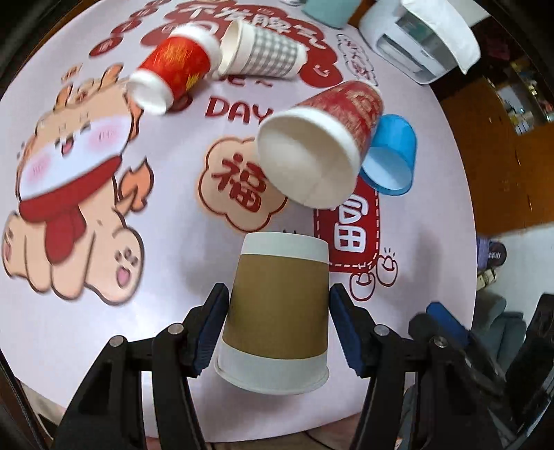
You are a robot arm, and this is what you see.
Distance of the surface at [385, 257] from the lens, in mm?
232 millimetres.
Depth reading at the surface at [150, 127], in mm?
158 millimetres.
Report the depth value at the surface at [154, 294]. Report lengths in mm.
145 millimetres.
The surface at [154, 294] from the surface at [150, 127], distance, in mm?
152 millimetres.
